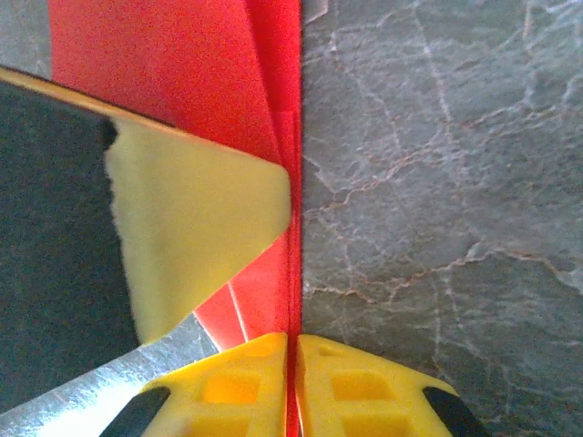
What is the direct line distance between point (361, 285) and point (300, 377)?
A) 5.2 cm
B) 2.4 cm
B)
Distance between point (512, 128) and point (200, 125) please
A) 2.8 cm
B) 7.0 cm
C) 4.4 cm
B)
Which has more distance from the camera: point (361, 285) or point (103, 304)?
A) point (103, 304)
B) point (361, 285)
B)
